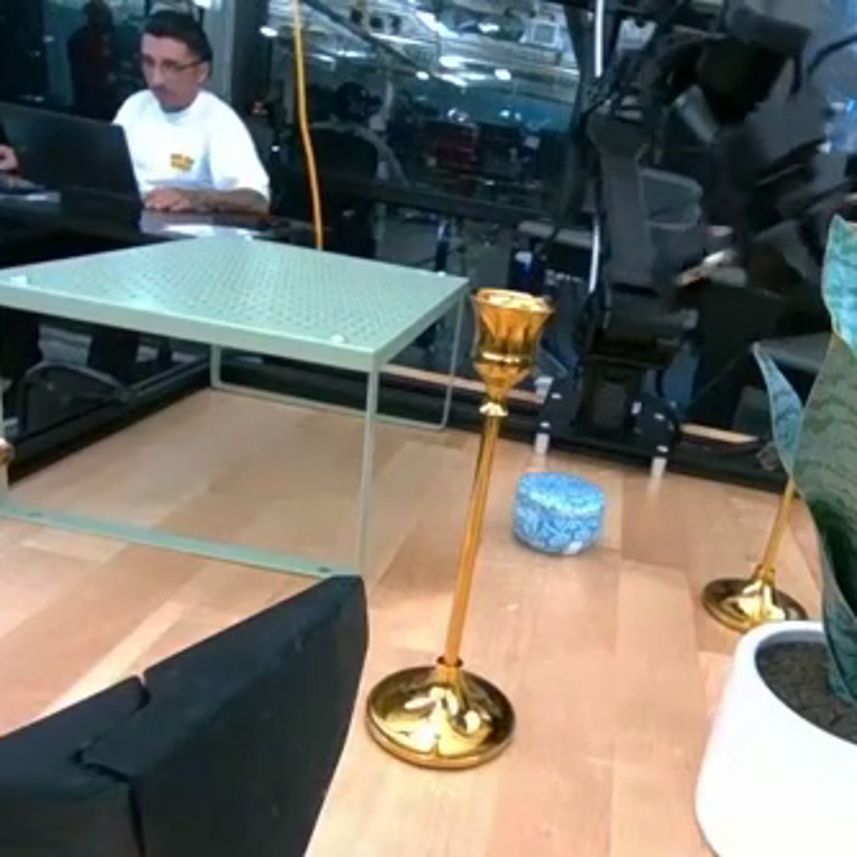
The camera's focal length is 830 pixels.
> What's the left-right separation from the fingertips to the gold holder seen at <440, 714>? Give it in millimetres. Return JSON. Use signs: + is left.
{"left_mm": 58}
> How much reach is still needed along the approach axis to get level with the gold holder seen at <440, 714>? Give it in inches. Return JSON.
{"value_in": 8.3}
